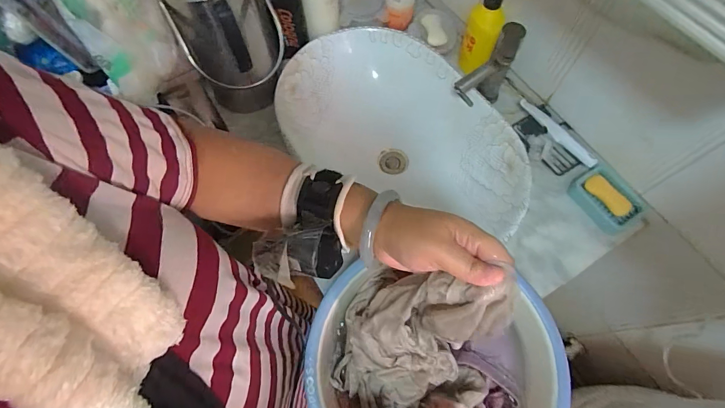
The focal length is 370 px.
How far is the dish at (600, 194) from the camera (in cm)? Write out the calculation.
Edges: (582, 173), (632, 225)
Physical size ≈ 13.9 cm
Size in the image = √((632 − 582)² + (225 − 173)²) = 72 px
Depth = focal length × physical size ÷ size in the image = 370 × 13.9 ÷ 72 = 71.4 cm
